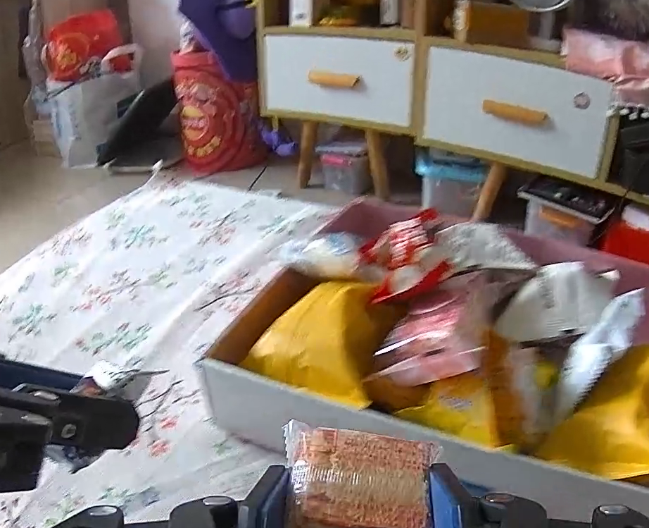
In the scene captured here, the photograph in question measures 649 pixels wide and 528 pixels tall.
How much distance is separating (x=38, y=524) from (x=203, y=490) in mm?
88

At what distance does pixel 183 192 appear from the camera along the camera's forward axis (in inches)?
20.76

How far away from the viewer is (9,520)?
0.674 ft

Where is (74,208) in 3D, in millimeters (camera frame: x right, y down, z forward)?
(-697, -178, 1356)

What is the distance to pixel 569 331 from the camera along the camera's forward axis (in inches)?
10.65

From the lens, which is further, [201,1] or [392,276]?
[201,1]

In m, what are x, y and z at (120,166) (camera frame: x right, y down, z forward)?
(-0.629, -0.320, 1.528)

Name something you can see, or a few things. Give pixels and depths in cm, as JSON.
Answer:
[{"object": "box", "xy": [502, 471], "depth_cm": 18.4}, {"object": "orange cracker packet", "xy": [361, 481], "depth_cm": 12.0}]

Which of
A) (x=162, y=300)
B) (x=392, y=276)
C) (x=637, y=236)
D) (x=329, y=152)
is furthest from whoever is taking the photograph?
(x=329, y=152)

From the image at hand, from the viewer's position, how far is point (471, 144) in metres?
1.02

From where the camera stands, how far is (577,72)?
0.84 meters

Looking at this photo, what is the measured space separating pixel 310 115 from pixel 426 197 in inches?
12.67

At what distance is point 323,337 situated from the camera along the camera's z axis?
24.1cm

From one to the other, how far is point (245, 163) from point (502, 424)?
131.5 centimetres

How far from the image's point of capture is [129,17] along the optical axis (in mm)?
1668

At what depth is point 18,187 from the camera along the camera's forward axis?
61.42 inches

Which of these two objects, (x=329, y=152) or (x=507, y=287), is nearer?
(x=507, y=287)

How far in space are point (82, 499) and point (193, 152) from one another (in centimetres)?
132.5
